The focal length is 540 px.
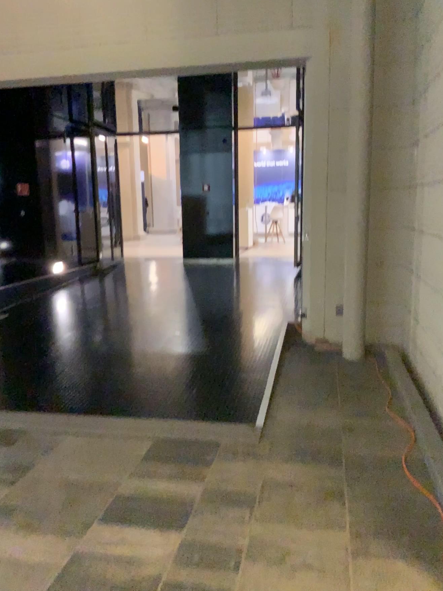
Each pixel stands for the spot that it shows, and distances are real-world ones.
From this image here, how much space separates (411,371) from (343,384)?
2.20ft

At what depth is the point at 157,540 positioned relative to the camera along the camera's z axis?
243cm

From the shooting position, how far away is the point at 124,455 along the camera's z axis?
324 cm

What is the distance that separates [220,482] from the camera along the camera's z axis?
9.59 feet

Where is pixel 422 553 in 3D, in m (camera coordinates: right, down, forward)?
(0.90, 1.15, 2.42)

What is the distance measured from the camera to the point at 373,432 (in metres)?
3.63

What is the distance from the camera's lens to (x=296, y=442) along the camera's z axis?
3474mm

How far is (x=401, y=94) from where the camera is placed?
467 cm

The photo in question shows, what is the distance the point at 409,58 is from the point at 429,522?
3581 millimetres

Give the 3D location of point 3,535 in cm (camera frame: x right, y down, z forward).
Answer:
(-105, 115, 258)

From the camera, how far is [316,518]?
2662mm

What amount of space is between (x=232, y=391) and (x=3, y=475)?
1669 millimetres

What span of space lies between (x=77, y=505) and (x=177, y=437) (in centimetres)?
91

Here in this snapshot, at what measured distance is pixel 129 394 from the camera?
4102mm

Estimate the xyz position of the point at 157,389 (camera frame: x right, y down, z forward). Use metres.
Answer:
(-0.49, 0.72, 4.14)

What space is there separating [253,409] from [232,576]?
1.57 m

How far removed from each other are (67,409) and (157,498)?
1.54 metres

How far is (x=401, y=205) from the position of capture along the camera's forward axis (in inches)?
194
